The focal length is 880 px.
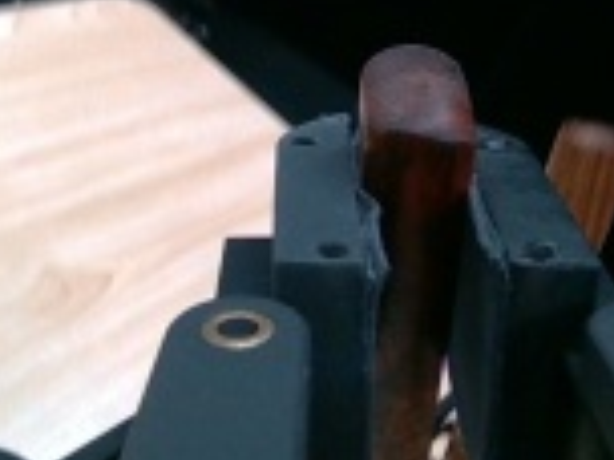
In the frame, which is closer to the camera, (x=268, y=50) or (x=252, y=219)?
(x=252, y=219)

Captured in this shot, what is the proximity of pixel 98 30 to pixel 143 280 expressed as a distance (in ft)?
0.629

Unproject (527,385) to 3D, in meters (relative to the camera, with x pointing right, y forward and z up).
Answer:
(0.020, 0.080, -0.014)

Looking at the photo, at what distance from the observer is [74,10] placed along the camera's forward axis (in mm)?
514

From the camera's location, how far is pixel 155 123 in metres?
0.466

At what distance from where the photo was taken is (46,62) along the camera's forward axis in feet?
1.535

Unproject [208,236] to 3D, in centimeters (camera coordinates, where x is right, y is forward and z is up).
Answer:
(-4.7, 42.0, -0.2)

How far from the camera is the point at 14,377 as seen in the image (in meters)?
0.329

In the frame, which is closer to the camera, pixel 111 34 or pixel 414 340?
pixel 414 340

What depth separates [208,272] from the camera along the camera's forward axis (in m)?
0.403

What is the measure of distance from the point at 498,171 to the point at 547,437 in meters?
0.029

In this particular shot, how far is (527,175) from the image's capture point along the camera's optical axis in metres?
0.094

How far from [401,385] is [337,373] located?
19mm

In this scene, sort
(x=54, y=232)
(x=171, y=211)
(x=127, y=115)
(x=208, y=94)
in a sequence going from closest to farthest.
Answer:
(x=54, y=232) < (x=171, y=211) < (x=127, y=115) < (x=208, y=94)

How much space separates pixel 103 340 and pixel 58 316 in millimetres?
20

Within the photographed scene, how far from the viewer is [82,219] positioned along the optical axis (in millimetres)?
396

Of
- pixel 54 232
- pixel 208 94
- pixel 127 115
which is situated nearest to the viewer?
pixel 54 232

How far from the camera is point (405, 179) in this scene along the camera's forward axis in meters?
0.089

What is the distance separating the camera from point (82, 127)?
1.451 ft

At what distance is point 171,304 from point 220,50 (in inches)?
44.45

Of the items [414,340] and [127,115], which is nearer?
[414,340]

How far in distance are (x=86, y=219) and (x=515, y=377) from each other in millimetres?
339

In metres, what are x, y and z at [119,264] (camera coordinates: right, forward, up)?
(-0.082, 0.386, -0.014)
